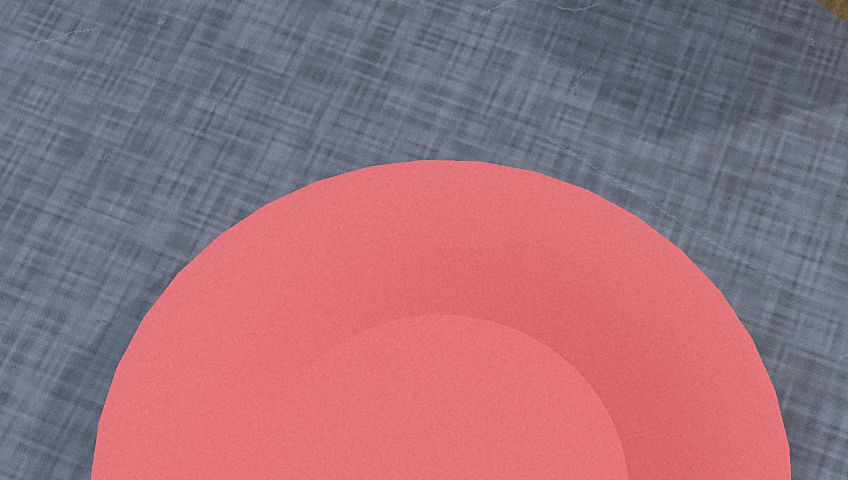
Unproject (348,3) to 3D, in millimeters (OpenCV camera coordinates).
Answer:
(-19, -59, 408)

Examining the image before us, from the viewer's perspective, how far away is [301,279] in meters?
0.361

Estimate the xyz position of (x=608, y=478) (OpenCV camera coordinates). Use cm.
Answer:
(3.9, 5.1, 34.7)

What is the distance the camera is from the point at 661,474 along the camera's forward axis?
1.126 ft

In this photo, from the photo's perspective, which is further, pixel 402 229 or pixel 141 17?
pixel 141 17

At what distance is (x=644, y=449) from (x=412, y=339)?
56mm

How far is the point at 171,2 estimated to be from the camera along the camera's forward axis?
40.9 centimetres

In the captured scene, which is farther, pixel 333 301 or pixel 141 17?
pixel 141 17

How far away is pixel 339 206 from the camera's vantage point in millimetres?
363

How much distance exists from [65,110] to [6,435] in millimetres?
84

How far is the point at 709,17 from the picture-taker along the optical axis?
1.329 feet

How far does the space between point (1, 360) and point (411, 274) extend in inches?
3.71

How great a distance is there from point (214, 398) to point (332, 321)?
0.032m

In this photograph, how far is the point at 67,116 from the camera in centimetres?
39.4

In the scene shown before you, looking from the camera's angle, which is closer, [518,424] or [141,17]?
[518,424]

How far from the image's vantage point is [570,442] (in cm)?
35.1

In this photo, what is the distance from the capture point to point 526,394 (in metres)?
0.356

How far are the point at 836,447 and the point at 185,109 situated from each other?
0.171m

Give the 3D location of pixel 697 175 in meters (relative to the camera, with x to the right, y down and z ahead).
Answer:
(0.065, -0.015, 0.385)

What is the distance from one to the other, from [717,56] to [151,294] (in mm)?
149

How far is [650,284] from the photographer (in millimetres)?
355
